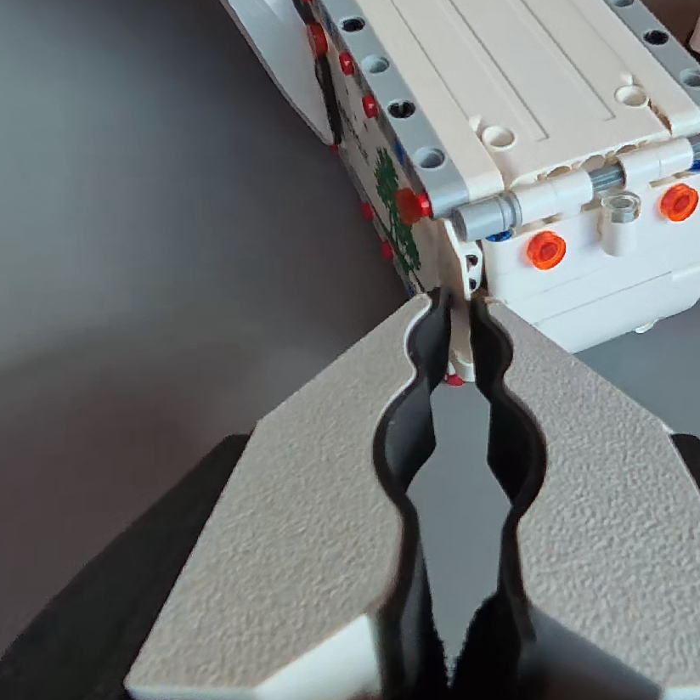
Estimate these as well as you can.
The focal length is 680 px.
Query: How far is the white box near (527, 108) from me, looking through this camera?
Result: 14.5 cm or so.
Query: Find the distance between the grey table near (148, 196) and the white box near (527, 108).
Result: I get 12.7 cm.
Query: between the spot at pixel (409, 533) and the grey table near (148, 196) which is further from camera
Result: The grey table near (148, 196) sits farther back.
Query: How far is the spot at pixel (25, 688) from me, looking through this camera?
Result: About 6.9 cm.
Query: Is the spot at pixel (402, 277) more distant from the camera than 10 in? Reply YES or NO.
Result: NO
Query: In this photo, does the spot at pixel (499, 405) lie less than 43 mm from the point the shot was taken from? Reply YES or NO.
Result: NO
